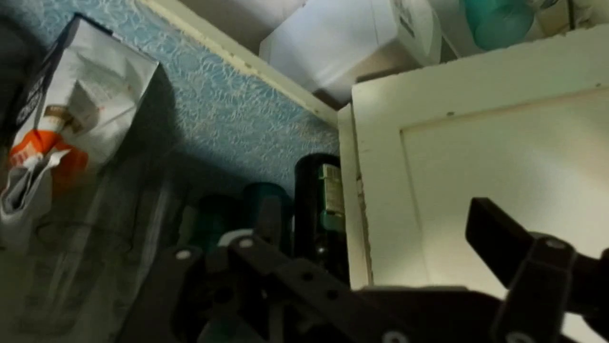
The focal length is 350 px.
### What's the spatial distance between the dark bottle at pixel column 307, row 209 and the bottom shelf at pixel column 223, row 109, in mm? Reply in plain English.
The distance from the dark bottle at pixel column 307, row 209 to the bottom shelf at pixel column 223, row 109 is 149 millimeters.

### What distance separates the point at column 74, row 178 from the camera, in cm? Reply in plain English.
Along the camera's viewing axis, the point at column 74, row 178 is 27.0 centimeters out.

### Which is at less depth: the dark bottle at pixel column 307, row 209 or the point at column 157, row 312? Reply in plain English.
From the camera's viewpoint, the closer of the dark bottle at pixel column 307, row 209 and the point at column 157, row 312 is the point at column 157, row 312.

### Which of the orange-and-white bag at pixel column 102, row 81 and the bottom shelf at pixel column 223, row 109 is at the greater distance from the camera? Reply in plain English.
For the orange-and-white bag at pixel column 102, row 81 versus the bottom shelf at pixel column 223, row 109, the deeper object is the bottom shelf.

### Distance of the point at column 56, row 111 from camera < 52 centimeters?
yes

